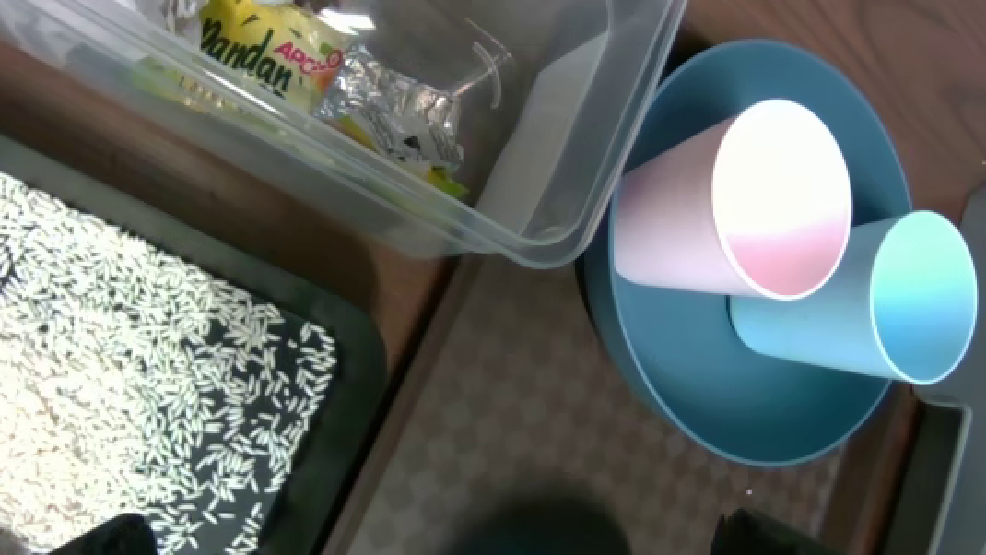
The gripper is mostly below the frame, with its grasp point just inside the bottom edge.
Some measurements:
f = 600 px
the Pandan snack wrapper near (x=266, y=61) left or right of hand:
left
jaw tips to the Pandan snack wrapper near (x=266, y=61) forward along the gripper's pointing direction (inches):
7
